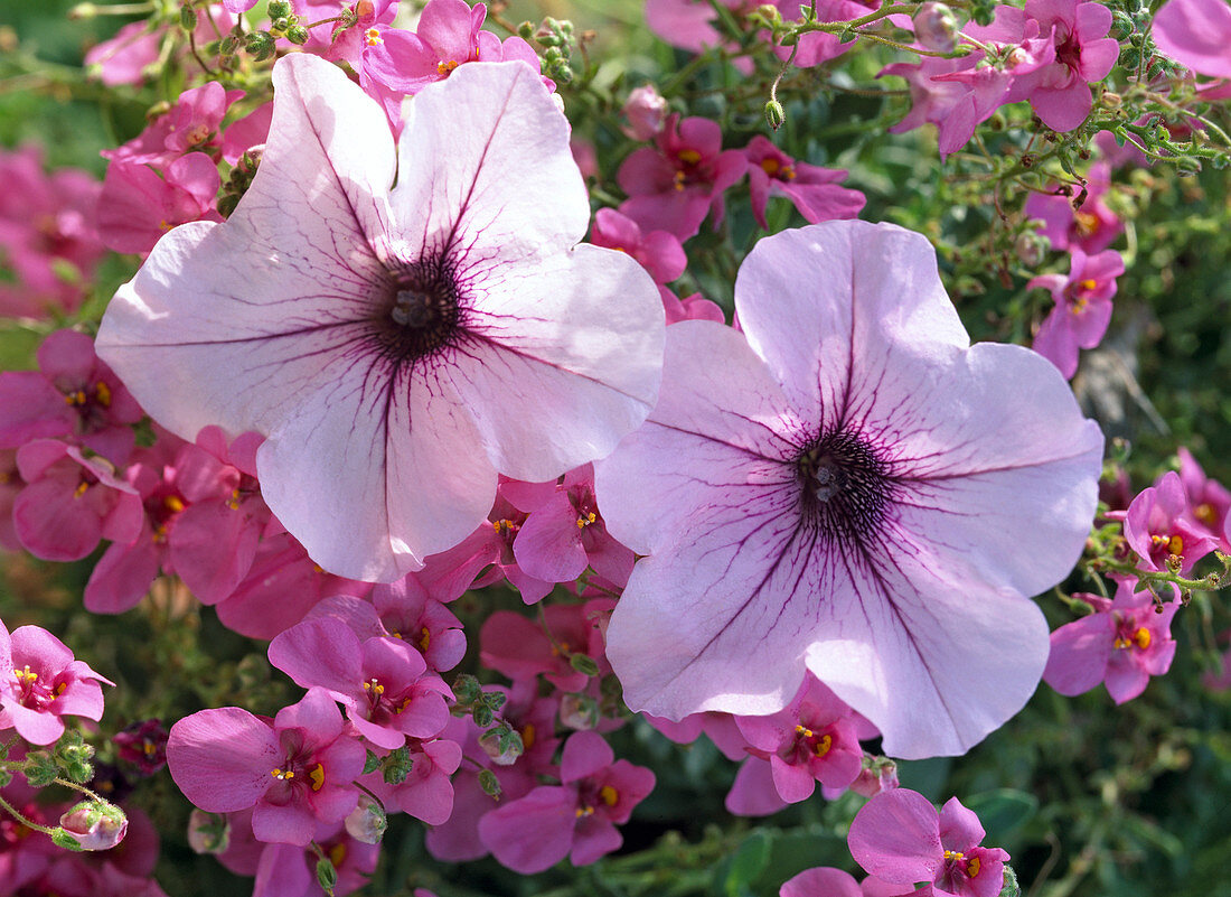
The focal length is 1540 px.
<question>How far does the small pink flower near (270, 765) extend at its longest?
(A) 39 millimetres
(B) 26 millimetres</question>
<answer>B</answer>
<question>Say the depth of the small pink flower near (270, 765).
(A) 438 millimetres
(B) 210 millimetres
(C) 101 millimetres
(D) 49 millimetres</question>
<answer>B</answer>
